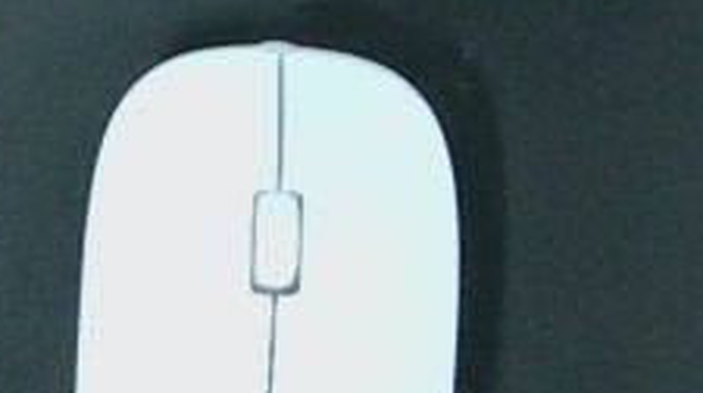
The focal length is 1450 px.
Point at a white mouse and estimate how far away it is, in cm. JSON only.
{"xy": [270, 297], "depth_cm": 21.6}
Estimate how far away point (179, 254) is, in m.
0.215
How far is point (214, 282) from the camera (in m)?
0.216
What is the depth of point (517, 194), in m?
0.237
